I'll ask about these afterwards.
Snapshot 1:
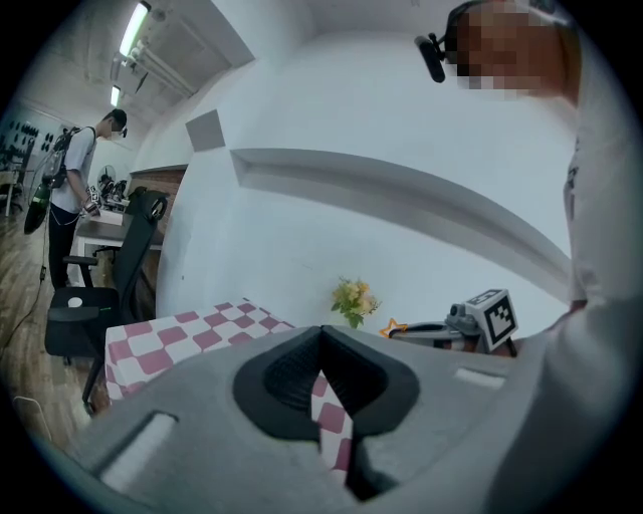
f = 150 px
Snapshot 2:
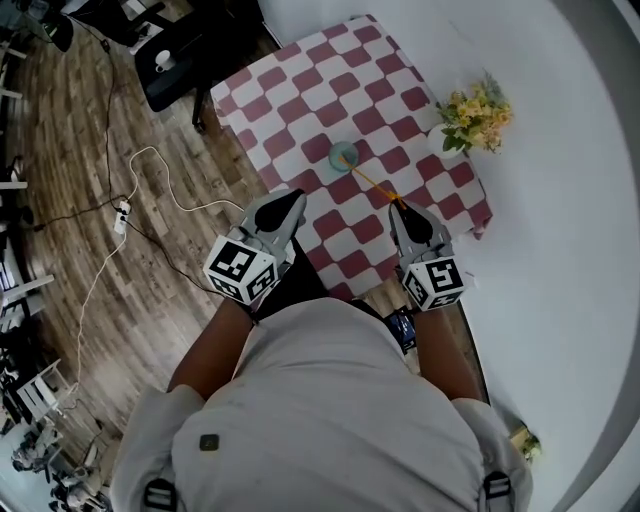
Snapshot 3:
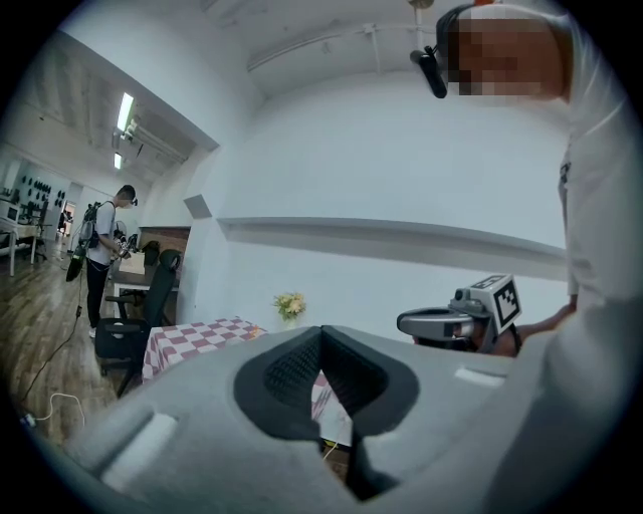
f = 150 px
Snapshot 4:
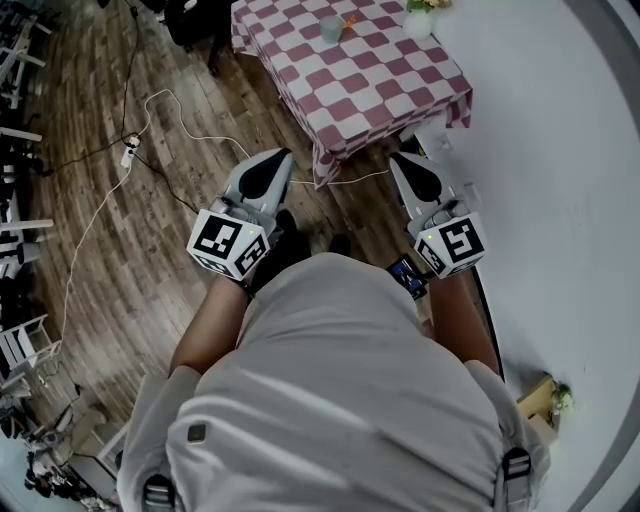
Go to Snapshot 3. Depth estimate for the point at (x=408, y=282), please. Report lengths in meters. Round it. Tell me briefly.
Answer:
Roughly 0.70 m.
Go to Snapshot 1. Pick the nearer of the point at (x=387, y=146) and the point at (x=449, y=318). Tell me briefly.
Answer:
the point at (x=449, y=318)
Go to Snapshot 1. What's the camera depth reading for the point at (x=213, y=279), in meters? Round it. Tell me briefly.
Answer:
Approximately 0.82 m.
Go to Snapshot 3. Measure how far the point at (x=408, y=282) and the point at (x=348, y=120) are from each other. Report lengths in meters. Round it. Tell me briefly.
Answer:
They're about 1.12 m apart.
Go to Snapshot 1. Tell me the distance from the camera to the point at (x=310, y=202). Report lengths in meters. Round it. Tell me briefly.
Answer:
I'd estimate 0.67 m.
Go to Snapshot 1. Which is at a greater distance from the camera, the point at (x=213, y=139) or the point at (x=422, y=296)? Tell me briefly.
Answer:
That would be the point at (x=213, y=139).
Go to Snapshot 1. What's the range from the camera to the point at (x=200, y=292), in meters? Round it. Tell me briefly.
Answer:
Roughly 0.76 m from the viewpoint.
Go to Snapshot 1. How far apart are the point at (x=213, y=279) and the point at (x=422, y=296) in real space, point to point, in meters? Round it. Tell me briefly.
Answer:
Around 1.11 m.
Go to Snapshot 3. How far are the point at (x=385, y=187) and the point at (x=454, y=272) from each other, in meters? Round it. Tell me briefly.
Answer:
approx 0.56 m
